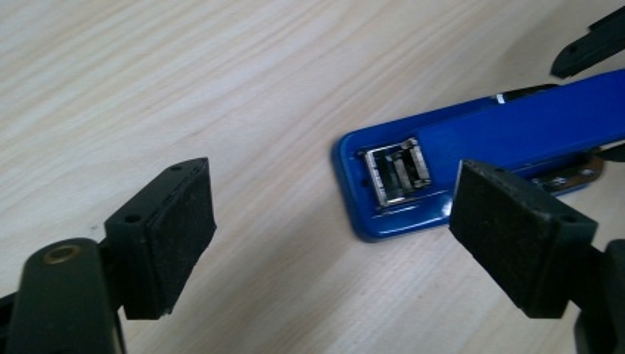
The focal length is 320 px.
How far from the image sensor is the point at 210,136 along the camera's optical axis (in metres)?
0.14

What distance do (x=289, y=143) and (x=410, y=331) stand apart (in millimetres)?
95

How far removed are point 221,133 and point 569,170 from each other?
16.5 centimetres

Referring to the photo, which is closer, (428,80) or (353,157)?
(353,157)

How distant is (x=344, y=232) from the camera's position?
0.14m

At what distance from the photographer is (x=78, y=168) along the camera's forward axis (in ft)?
0.42

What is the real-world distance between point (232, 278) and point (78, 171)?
2.95 inches

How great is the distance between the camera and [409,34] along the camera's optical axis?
174mm

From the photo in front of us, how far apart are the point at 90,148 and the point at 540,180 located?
0.659 ft

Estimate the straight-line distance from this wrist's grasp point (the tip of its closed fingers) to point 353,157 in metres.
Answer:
0.04

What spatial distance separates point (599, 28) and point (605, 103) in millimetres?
39

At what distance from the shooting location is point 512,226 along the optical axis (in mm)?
75

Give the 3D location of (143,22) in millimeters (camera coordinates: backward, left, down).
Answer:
(-149, 79, -72)

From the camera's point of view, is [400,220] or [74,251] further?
[400,220]

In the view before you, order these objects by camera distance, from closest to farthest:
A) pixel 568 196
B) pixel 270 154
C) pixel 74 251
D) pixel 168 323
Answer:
pixel 74 251 → pixel 168 323 → pixel 270 154 → pixel 568 196

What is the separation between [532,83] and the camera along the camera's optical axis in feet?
0.59

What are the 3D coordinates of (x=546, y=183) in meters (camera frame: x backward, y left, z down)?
(-0.150, -0.112, 0.003)

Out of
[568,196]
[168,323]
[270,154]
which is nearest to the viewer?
[168,323]

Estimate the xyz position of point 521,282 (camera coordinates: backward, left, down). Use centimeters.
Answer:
(-7.3, -4.8, 2.4)

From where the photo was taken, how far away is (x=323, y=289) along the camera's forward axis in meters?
0.13

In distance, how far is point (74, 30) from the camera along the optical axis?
0.465 feet

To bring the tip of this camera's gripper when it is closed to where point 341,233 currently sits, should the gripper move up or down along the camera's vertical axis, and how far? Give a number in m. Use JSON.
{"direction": "down", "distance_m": 0.018}

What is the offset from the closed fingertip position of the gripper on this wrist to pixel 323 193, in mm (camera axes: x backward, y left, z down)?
(-30, 5, 1)

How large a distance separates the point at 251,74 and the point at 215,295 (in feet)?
0.33

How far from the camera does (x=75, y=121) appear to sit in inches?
5.19

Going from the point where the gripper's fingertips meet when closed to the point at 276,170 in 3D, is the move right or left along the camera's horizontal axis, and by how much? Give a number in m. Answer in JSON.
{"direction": "left", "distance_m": 0.026}

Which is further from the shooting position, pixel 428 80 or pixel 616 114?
pixel 428 80
